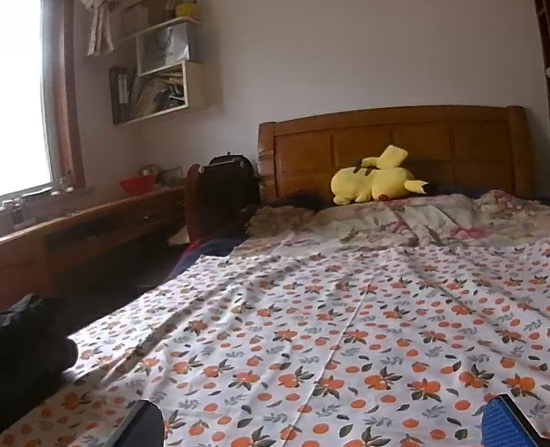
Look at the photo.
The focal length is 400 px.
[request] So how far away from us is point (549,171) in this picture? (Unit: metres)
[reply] 1.81
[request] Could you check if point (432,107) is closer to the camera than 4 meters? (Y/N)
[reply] Y
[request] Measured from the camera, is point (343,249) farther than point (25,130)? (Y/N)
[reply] N
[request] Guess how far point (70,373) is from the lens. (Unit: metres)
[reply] 0.68
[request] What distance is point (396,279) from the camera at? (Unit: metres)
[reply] 0.93
